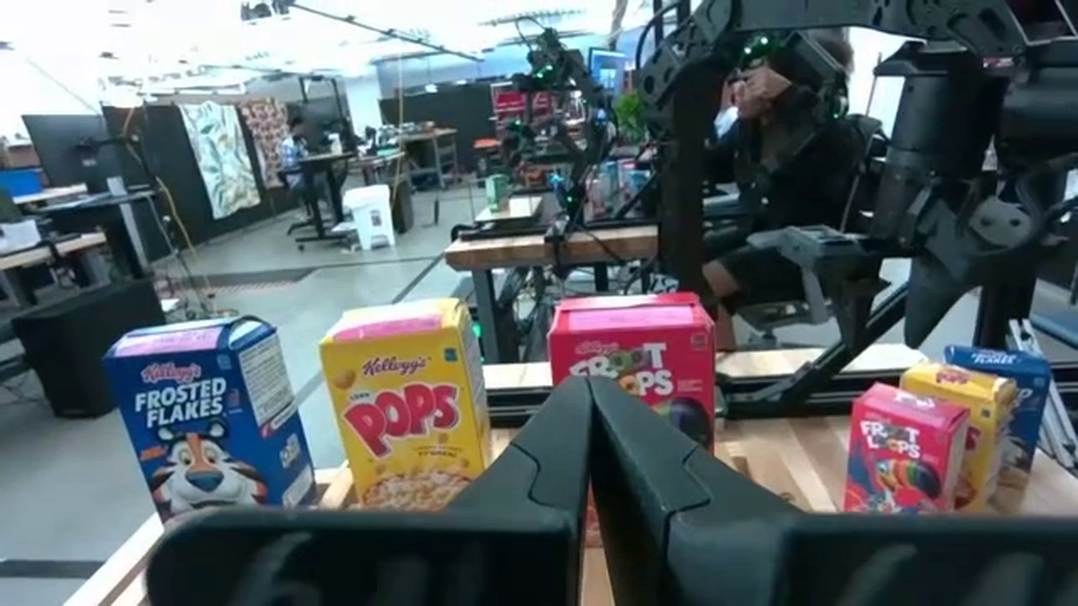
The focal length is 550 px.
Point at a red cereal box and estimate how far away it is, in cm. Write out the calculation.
Location: (634, 339)
Edges: (551, 371), (713, 371)
Size in the image = 713 - 551 = 162 px
Real size ≈ 7.2 cm
Depth = focal length · real size / size in the image = 550 · 7.2 / 162 = 24.4 cm
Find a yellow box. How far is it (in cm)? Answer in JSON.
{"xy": [401, 367], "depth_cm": 27.5}
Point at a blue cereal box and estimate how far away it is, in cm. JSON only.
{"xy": [196, 371], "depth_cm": 27.8}
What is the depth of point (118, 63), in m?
4.261
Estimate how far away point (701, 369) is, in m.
0.243
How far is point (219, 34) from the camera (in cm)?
478.2
